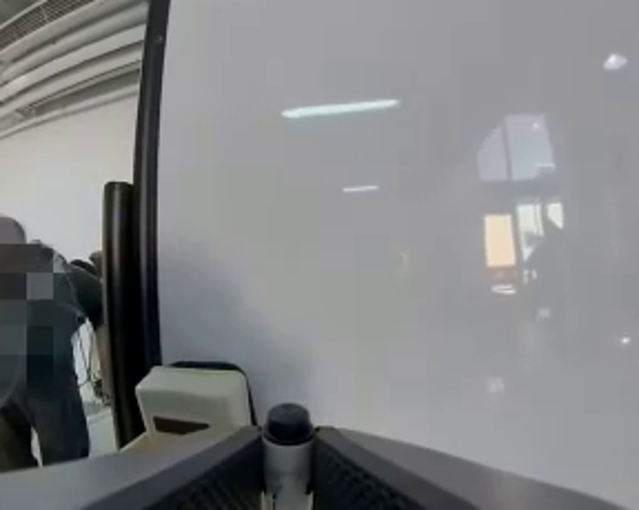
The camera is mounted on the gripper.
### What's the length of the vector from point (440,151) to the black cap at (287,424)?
Roughly 17.5 cm in a straight line.

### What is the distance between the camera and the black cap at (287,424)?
Its depth is about 10.0 cm.

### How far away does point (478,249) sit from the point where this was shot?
Somewhere near 19.4 cm.

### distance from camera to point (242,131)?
Maybe 21.0 cm.

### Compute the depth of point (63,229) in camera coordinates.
The camera is 250.4 cm from point (63,229).

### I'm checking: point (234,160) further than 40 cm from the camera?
No

